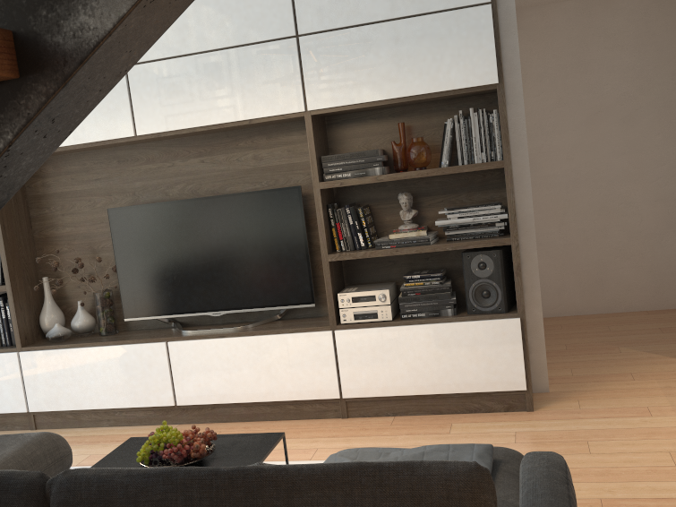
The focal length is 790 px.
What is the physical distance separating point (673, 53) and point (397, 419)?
11.8 feet

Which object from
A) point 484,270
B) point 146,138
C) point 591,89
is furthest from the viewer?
point 591,89

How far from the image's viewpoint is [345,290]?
4417 mm

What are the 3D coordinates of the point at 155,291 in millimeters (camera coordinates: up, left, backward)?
(-230, 1102, -4751)

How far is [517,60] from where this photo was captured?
4.27 meters

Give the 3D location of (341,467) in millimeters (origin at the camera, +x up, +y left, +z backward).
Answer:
(-284, -5, -1050)

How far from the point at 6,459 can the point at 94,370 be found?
1633 mm

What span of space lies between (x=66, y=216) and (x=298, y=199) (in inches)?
61.9

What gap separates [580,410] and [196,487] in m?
3.38

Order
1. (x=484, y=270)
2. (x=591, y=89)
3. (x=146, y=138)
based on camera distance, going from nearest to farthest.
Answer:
(x=484, y=270)
(x=146, y=138)
(x=591, y=89)

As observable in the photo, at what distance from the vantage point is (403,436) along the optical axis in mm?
4010

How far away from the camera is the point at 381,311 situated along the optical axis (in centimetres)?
429

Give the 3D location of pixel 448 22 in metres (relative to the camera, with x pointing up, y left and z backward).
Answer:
(1.14, -0.55, -3.99)

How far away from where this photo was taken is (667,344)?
5177 mm

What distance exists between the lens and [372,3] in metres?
4.06

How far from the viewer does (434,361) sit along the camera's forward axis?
4.23 meters

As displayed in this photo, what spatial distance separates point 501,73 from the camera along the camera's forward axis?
399cm

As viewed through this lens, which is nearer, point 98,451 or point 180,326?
point 98,451

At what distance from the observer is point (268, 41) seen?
422 cm

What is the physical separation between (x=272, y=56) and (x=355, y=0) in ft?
1.69

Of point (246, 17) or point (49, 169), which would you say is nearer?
point (246, 17)

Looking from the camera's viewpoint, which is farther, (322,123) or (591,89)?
(591,89)

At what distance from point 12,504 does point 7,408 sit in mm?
4082
